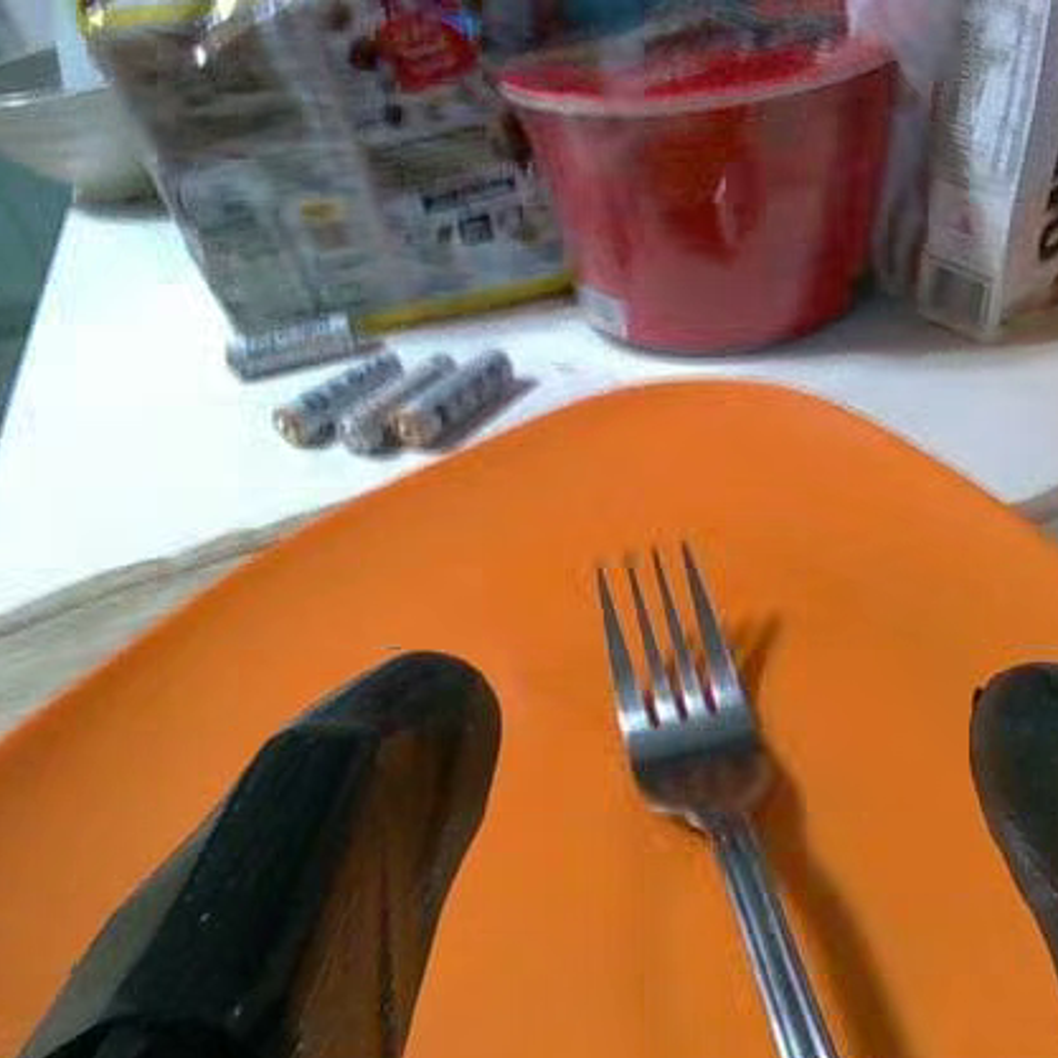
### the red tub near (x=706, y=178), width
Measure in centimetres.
Somewhere near 9.9 centimetres.

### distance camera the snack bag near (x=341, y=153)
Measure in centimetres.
Looks like 33.1 centimetres.

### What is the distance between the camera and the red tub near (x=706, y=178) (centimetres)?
28.8 centimetres from the camera.

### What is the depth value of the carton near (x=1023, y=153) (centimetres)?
Around 27.2 centimetres.

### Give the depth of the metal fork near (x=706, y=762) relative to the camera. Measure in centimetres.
18.5 centimetres from the camera.

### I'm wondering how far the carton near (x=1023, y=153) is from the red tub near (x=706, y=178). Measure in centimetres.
They're about 8.5 centimetres apart.

